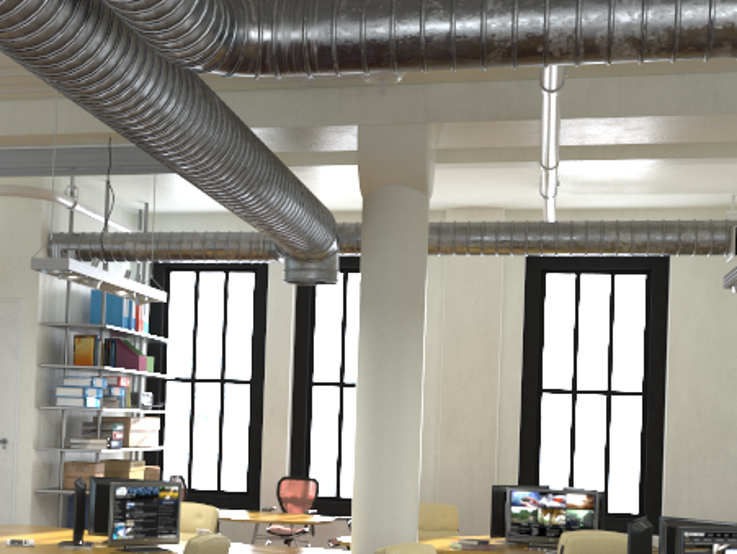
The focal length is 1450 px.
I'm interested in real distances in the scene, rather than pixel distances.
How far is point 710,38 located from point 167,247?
9553 mm

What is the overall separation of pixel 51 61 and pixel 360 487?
6.26 m

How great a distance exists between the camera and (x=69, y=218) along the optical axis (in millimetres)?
15583

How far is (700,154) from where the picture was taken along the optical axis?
1398 centimetres

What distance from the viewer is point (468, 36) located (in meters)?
6.39

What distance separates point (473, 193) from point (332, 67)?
10.6 metres

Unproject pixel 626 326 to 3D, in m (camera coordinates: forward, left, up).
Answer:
(25.95, -4.17, -0.86)

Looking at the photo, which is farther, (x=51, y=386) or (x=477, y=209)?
(x=477, y=209)

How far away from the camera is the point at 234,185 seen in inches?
378

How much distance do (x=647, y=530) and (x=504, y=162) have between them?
16.4 feet

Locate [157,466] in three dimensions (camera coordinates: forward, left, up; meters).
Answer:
(18.13, 2.60, -2.38)

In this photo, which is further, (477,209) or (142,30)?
(477,209)

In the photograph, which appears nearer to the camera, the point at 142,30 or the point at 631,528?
the point at 142,30

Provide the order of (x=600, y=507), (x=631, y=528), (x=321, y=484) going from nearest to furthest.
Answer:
(x=631, y=528), (x=600, y=507), (x=321, y=484)

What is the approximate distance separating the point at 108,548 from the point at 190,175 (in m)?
3.94

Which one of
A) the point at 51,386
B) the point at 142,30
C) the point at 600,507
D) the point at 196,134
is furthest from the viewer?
the point at 51,386

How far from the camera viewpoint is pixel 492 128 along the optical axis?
38.6 feet

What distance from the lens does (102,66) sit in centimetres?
645

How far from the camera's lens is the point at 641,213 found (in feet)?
59.7

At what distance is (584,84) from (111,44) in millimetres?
5691

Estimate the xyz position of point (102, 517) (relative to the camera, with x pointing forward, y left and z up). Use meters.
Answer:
(12.06, 2.21, -2.03)

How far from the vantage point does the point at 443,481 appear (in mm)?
17891

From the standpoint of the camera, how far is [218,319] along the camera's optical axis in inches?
969
